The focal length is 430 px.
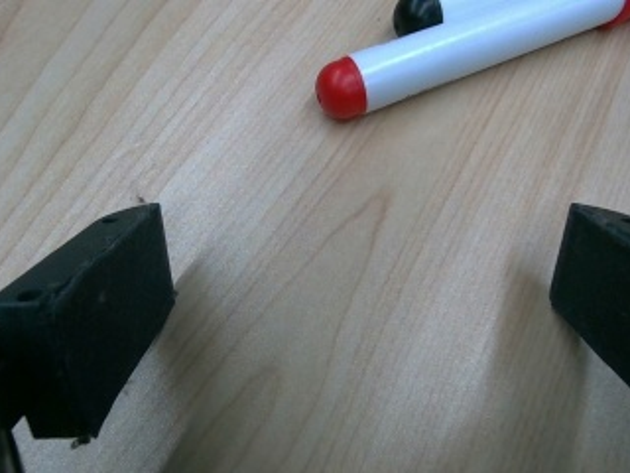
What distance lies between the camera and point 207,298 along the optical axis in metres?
0.098

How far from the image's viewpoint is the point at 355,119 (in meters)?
0.117

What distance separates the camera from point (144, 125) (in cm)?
11.8

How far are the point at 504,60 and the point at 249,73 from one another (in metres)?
0.072

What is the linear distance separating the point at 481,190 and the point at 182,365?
8.3cm

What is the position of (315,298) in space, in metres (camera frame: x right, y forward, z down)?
(0.000, 0.098, 0.014)

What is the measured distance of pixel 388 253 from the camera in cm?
10.2

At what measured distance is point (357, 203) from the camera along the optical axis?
0.107 m

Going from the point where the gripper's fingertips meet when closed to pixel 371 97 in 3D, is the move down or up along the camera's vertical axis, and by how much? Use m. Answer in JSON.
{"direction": "up", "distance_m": 0.037}

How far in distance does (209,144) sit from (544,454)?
105 mm

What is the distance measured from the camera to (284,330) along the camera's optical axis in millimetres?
95

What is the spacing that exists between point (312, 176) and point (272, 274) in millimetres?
28

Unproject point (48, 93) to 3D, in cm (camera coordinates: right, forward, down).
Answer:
(-7.5, 12.3, -4.0)

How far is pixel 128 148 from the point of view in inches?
4.52

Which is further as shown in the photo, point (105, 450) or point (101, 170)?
point (101, 170)

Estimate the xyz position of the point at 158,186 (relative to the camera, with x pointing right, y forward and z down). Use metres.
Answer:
(-0.040, 0.110, -0.013)

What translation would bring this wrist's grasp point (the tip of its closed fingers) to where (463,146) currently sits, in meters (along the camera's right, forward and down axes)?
(0.026, 0.002, -0.026)

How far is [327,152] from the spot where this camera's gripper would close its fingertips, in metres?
0.026

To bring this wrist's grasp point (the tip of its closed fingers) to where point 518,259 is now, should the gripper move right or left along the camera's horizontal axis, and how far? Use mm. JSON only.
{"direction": "right", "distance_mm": 35}

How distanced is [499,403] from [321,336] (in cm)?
4.0

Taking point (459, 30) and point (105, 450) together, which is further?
point (459, 30)

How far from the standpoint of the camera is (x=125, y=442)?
8.7 centimetres

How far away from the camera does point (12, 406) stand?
54 millimetres

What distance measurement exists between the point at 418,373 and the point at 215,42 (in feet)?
0.358
